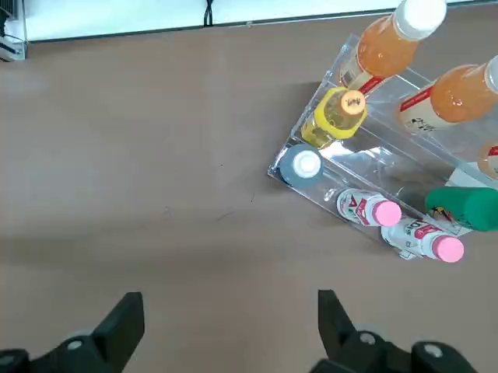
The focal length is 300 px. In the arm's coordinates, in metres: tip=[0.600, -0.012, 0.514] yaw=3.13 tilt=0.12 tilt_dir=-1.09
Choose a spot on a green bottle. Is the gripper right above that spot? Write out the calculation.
Green bottle: pixel (472, 206)
Going straight down, the gripper lands at: (260, 210)
Offset right in the image ≈ 0.313 m
Offset up in the image ≈ 0.024 m
Image right, in the arm's axes = (cos(yaw), sin(yaw)) = (cos(3.13), sin(3.13)) = (-1.000, 0.012)
Image up, in the arm's axes = (-sin(yaw), cos(yaw)) = (-0.012, -1.000)
Move = offset right × image right + offset up × image up = 0.313 × (-1.000, 0.012) + 0.024 × (-0.012, -1.000) = (-0.313, -0.020) m
New position = tip + move = (0.600, -0.012) + (-0.313, -0.020) = (0.287, -0.032) m
Length of the move = √((-0.313)² + (-0.020)²) = 0.314 m
Lined up (within 0.02 m)? 0.314 ≥ 0.02, so no
